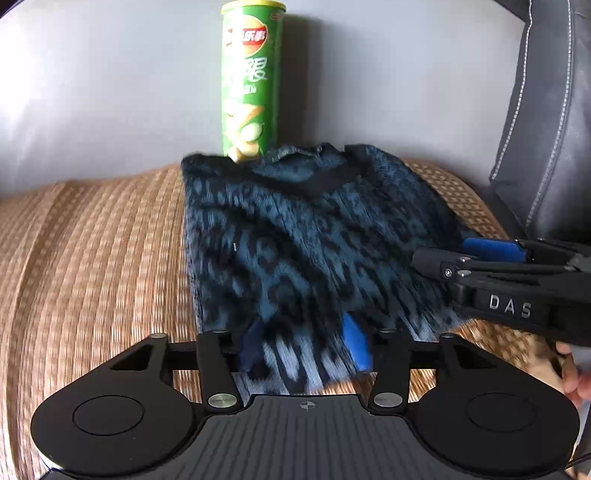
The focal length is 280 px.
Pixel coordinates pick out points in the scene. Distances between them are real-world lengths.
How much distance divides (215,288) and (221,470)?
0.14m

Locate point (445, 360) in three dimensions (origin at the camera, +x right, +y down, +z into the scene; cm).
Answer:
(4.6, 3.6, 7.1)

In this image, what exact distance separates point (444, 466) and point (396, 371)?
0.04 meters

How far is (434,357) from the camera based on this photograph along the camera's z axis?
3.09 inches

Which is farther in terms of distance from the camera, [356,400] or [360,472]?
[356,400]

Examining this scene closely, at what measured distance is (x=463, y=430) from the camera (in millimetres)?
41

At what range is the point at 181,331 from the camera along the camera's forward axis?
0.18 m

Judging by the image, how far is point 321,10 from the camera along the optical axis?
23.5 centimetres

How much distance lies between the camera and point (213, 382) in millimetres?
66

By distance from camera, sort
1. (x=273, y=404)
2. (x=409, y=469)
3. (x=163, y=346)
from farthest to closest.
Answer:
1. (x=163, y=346)
2. (x=273, y=404)
3. (x=409, y=469)

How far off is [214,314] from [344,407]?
0.12m

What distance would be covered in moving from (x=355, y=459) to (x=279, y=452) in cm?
1.5

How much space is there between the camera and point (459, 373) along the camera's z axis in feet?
0.20

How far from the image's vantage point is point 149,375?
63 millimetres

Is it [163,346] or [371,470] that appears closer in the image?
[371,470]

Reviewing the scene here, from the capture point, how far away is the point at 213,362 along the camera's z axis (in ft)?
0.25

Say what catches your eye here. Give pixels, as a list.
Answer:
- dark blue patterned garment [302, 237]
- woven tan mat [98, 252]
- pale backrest [87, 90]
- upright green chip can [251, 78]
- dark stitched cushion [538, 120]

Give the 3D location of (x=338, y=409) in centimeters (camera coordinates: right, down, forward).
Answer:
(1.0, 3.9, 5.6)
